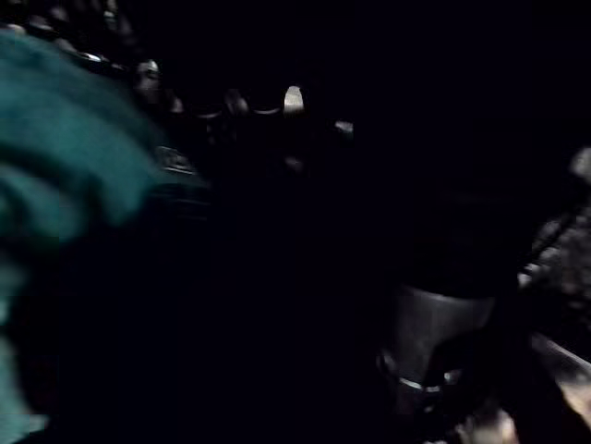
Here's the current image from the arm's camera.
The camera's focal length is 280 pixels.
1. Depth reading at the spot at (9,304)? [millimetres]
Roughly 89 millimetres from the viewpoint.
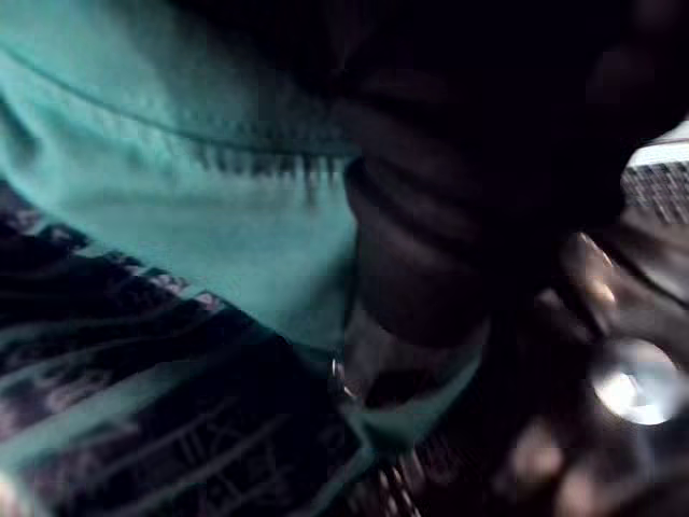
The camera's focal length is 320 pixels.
2. Depth reading at the spot at (627,485)? [millimetres]
Roughly 175 millimetres from the viewpoint.
